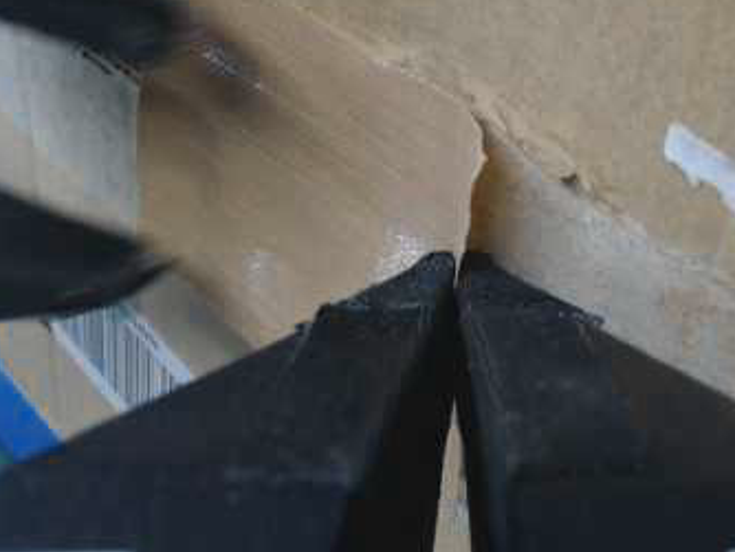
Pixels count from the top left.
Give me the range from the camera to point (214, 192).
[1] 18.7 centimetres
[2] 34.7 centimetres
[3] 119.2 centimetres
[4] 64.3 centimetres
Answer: 1
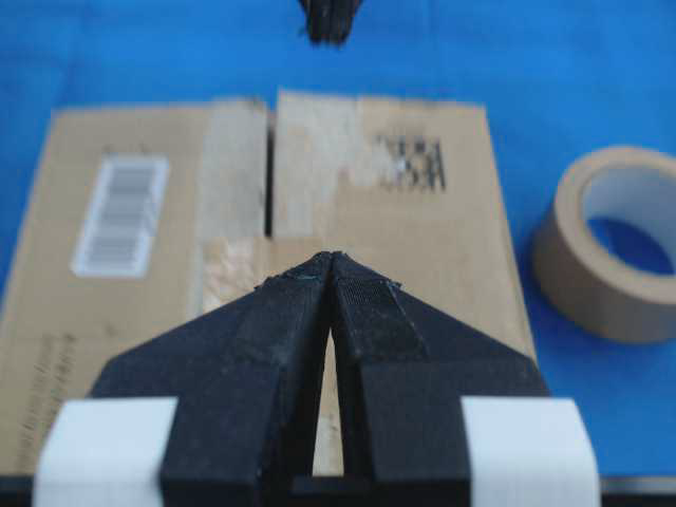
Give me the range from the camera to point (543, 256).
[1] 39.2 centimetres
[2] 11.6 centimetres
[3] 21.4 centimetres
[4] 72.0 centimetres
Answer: 1
